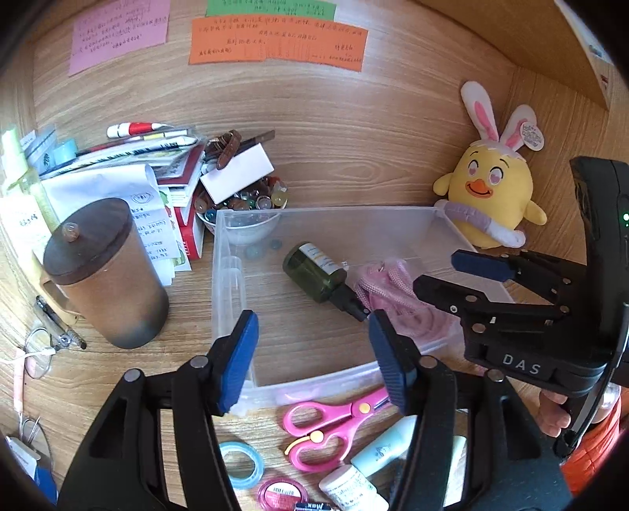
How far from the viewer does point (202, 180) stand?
0.720 feet

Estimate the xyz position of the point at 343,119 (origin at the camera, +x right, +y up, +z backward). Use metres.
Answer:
(0.040, 0.179, -0.285)

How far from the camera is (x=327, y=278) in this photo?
21.3 cm

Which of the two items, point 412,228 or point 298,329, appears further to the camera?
point 412,228

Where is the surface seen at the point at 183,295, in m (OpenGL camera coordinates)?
(-0.138, -0.044, -0.226)

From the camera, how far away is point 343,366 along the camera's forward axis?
7.74 inches

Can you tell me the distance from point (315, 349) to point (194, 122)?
0.942ft

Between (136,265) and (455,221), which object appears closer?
(136,265)

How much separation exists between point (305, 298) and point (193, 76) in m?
0.28

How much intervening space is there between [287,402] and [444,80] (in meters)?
0.45

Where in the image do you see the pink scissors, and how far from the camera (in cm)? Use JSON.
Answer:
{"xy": [334, 421], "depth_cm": 15.4}

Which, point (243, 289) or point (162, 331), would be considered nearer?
point (162, 331)

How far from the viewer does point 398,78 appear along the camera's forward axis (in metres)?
0.25

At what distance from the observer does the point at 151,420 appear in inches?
1.93

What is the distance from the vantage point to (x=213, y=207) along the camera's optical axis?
24.1 centimetres

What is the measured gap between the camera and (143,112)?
0.20 meters

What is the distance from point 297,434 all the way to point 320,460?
0.03m

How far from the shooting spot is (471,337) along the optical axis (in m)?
0.09
